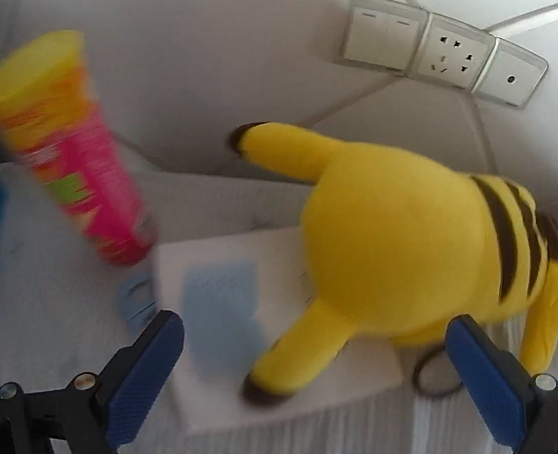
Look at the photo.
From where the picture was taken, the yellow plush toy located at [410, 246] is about 6.9 in away.
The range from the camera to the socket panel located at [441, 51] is 10.4 in.
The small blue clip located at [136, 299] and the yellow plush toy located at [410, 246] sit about 9.1 in from each other.
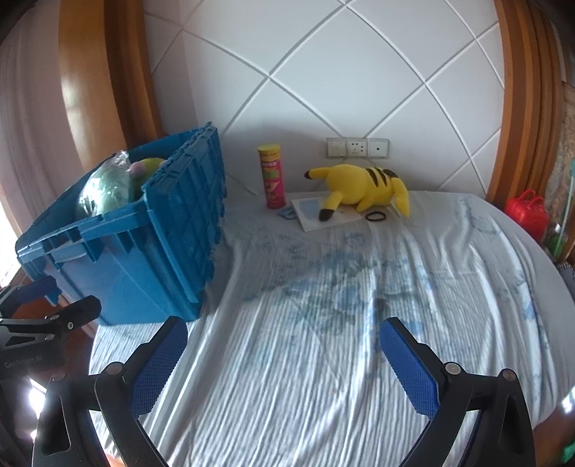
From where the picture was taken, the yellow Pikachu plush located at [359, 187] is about 26.4 in away.
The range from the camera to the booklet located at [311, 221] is 26.8 in.
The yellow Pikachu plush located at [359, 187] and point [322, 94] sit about 15.0 in from each other.
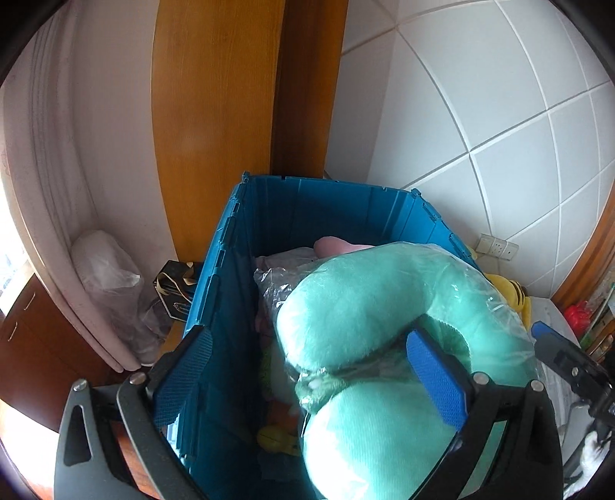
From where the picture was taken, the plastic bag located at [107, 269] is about 25.2 in away.
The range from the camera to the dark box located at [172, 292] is 23.5 in.
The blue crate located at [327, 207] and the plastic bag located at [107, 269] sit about 31.6 in from each other.
